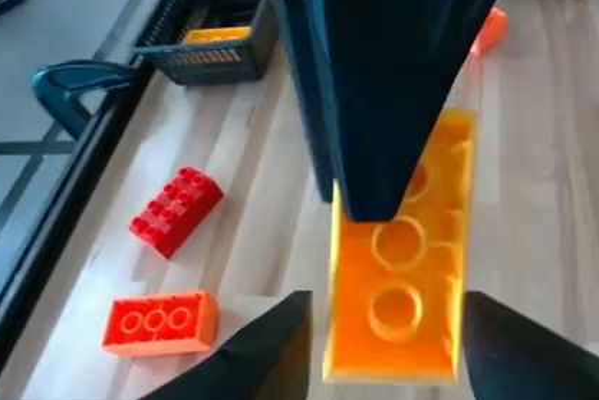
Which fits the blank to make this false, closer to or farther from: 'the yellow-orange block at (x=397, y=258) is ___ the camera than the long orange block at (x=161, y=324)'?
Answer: farther from
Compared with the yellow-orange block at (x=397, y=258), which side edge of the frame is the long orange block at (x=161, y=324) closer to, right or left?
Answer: left
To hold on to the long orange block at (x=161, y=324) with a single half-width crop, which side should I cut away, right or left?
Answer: right
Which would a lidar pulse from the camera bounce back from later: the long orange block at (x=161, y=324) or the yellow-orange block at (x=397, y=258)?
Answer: the long orange block
